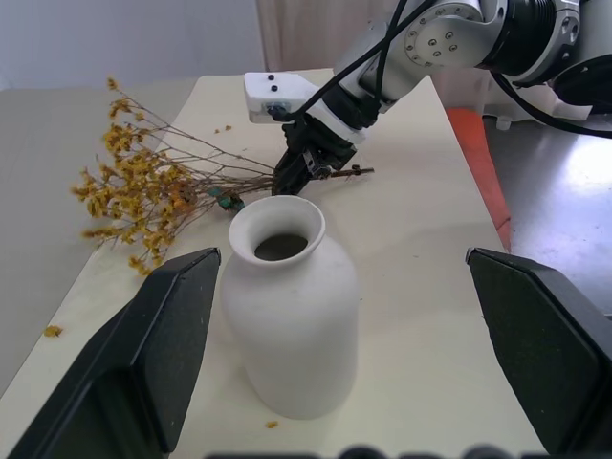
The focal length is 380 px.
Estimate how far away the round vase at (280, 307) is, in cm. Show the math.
Physical span ≈ 6.9 cm
Endpoints: (223, 307), (358, 307)
Span in pixels = 358 - 223 = 135 px
Distance = focal length · physical span / span in pixels = 380 · 6.9 / 135 = 19.4 cm
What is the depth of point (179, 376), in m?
0.073
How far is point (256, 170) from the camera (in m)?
0.433
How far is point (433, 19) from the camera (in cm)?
25.4
